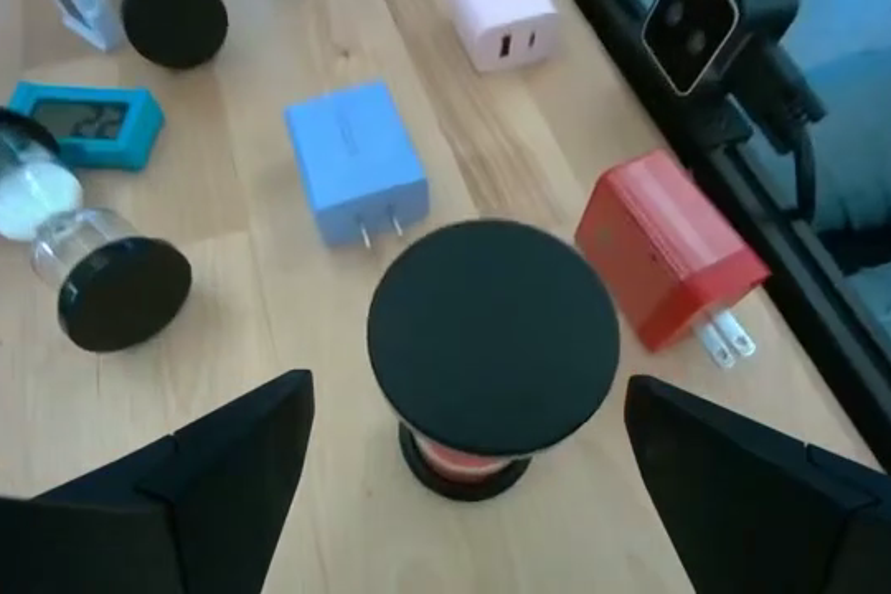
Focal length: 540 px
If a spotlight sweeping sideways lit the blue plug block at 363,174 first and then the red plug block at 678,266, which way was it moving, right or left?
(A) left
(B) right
B

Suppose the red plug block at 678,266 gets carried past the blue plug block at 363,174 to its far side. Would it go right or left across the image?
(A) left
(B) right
A

